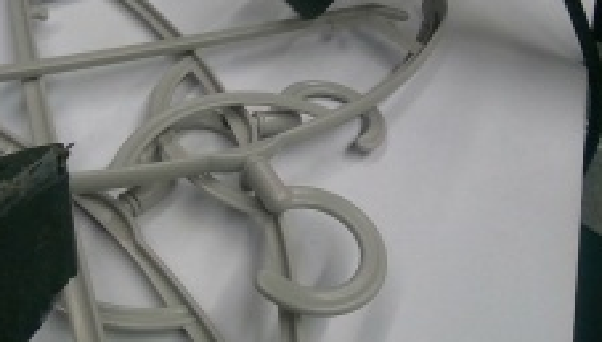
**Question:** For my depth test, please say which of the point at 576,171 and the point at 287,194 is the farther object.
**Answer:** the point at 576,171

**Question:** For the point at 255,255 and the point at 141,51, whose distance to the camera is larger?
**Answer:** the point at 141,51

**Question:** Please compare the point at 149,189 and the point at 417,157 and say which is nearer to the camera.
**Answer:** the point at 149,189

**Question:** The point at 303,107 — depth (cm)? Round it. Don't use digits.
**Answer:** thirty-three centimetres

